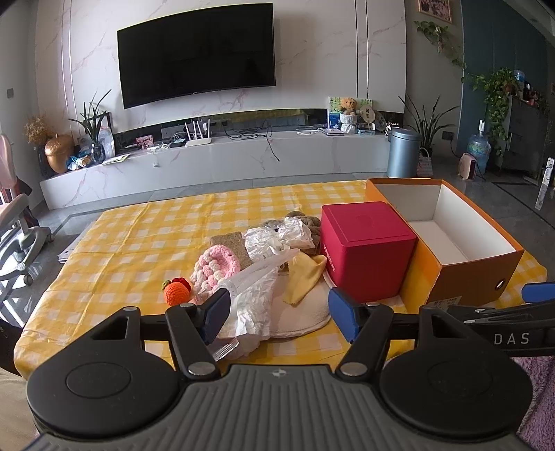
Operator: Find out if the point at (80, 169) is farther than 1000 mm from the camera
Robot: Yep.
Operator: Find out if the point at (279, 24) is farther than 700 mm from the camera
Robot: Yep.
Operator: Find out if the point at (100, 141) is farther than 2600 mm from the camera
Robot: Nope.
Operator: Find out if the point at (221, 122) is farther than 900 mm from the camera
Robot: Yep.
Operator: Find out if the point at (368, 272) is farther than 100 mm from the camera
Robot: Yep.
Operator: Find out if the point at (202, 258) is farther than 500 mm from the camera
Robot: Nope.
